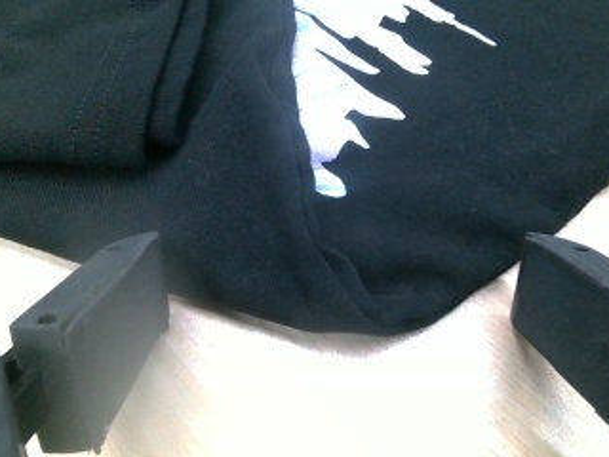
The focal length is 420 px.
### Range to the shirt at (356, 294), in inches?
The shirt at (356, 294) sits about 4 in away.

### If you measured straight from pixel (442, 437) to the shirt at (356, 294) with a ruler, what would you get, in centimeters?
I get 3 cm.

